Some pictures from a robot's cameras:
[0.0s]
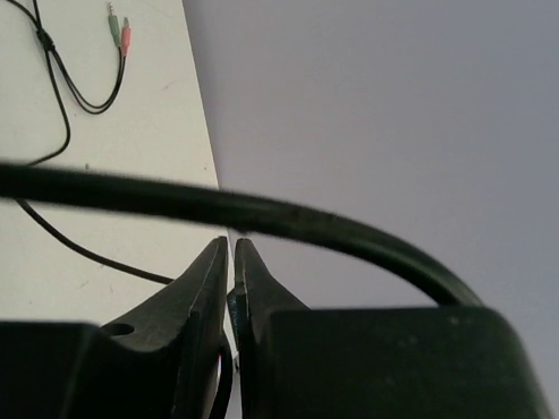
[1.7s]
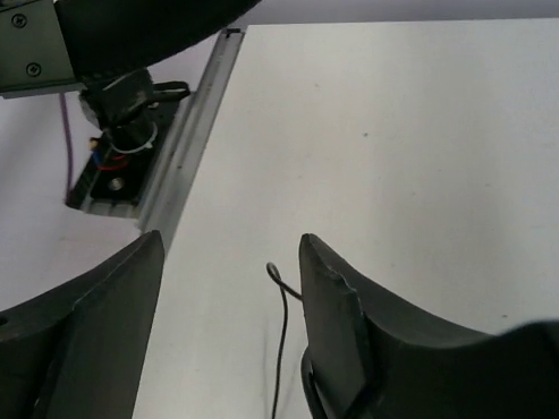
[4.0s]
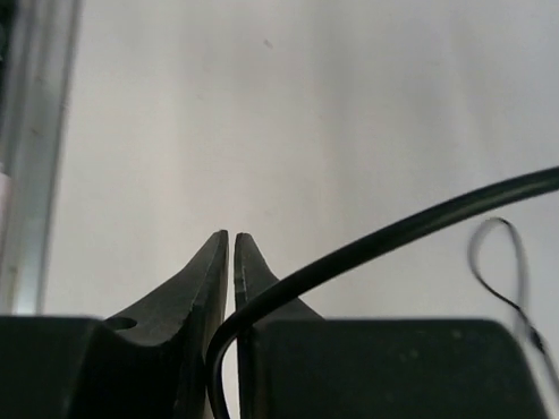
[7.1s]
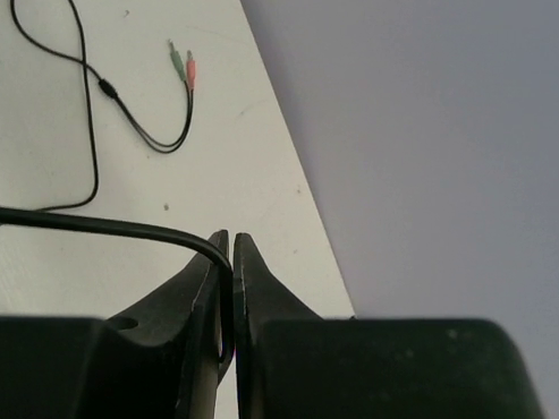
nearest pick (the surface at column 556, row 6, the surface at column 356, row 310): the surface at column 556, row 6
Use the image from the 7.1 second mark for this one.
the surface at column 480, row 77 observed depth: 17.2 inches
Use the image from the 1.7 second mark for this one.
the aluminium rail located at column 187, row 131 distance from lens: 24.6 inches
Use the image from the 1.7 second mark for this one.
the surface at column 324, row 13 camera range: 29.4 inches
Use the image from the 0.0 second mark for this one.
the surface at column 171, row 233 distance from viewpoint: 23.3 inches
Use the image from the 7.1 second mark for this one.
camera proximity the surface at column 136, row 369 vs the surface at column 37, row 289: the surface at column 136, row 369
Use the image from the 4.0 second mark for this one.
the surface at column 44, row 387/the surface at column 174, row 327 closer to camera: the surface at column 44, row 387
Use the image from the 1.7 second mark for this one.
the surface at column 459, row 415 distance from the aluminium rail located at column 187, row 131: 24.0 inches
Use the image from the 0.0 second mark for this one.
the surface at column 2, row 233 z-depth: 15.4 inches
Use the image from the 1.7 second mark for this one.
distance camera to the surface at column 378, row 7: 28.5 inches
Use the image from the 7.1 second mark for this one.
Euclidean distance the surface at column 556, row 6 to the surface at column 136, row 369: 17.9 inches
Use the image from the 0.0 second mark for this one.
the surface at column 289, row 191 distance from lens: 25.0 inches
